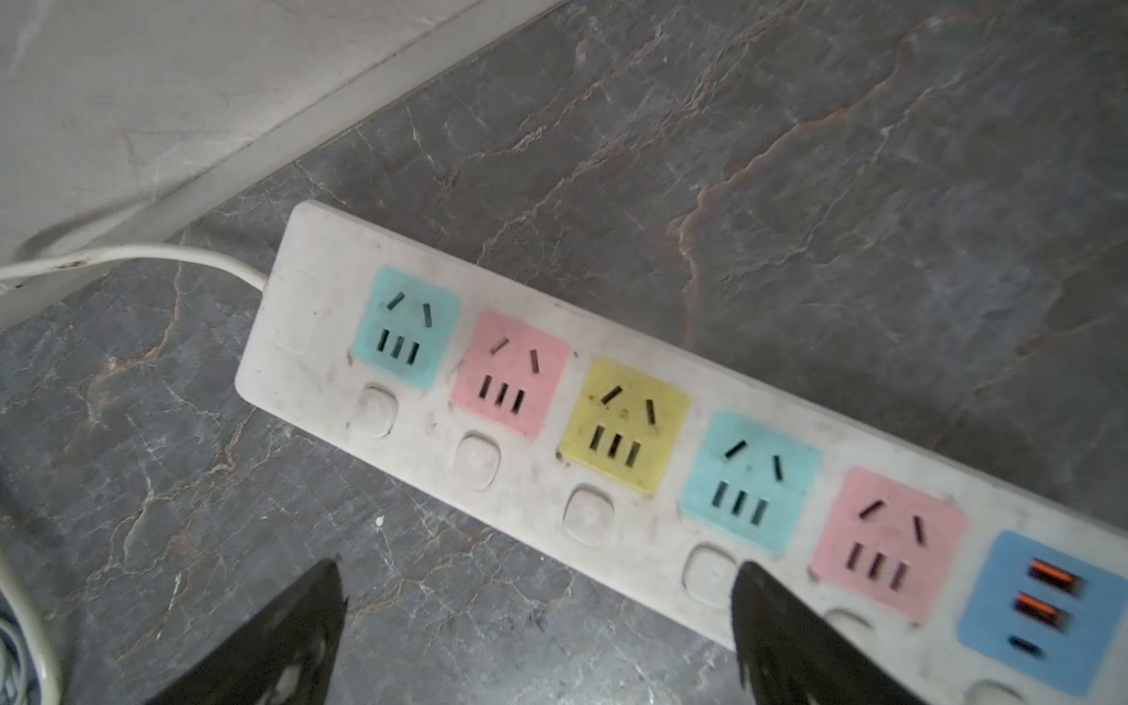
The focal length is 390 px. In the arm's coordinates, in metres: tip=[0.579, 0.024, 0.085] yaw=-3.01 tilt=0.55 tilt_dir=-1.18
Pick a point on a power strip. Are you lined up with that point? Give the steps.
Power strip: at (537, 451)
Where the gripper would land: (564, 517)
Offset right in the image ≈ -0.009 m
Offset up in the image ≈ 0.021 m
Image right, in the arm's axes = (cos(yaw), sin(yaw)) = (cos(-3.01), sin(-3.01)) = (-0.991, -0.131)
Image up, in the arm's axes = (-sin(yaw), cos(yaw)) = (0.131, -0.991)
Move = offset right × image right + offset up × image up = -0.009 × (-0.991, -0.131) + 0.021 × (0.131, -0.991) = (0.012, -0.020) m
Goal = tip + move = (0.579, 0.024) + (0.012, -0.020) = (0.591, 0.004) m
Length of the move = √(0.012² + (-0.020)²) = 0.023 m
Lined up (within 0.02 m)? 0.023 ≥ 0.02, so no
